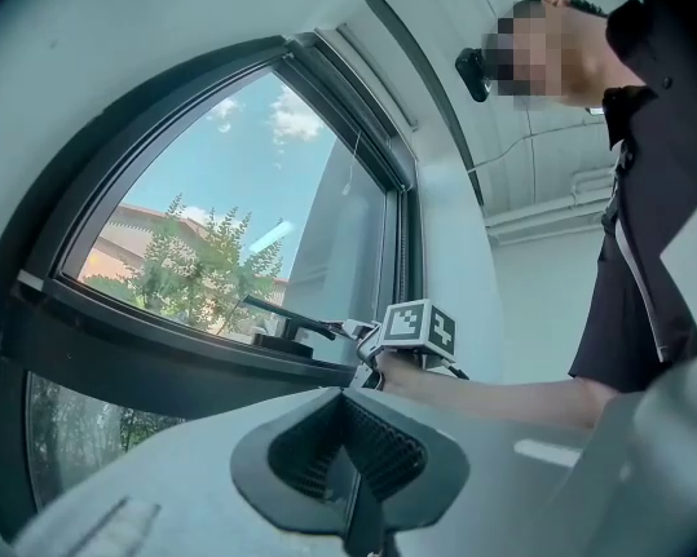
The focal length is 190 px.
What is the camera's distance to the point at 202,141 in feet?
0.971

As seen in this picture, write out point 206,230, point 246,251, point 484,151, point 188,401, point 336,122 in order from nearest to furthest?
point 188,401 < point 206,230 < point 246,251 < point 336,122 < point 484,151

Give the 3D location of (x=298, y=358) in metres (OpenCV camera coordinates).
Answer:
(-0.079, 0.126, 0.284)

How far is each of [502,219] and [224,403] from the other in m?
2.284

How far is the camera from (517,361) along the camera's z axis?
4.594 feet

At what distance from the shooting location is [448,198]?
728 mm

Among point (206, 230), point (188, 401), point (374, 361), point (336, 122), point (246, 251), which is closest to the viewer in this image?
point (188, 401)

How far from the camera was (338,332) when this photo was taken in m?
0.384

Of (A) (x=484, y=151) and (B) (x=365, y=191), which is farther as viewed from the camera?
(A) (x=484, y=151)

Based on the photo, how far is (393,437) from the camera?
0.205ft

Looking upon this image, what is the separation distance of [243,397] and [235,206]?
361 mm

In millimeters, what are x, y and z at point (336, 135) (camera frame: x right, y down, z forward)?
(-39, -541, 650)

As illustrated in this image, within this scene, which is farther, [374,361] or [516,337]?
[516,337]

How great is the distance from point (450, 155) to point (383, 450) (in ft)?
3.665

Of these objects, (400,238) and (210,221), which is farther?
(400,238)

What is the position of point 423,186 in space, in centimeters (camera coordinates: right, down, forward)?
(34.7, -42.8, 84.1)

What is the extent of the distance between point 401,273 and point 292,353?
446 millimetres

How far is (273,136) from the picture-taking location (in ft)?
1.461

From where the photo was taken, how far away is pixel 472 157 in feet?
4.304

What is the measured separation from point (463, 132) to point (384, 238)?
1253mm

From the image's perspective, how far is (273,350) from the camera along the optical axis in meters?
0.267

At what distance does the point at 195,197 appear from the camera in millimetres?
295

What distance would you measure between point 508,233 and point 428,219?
5.338 ft
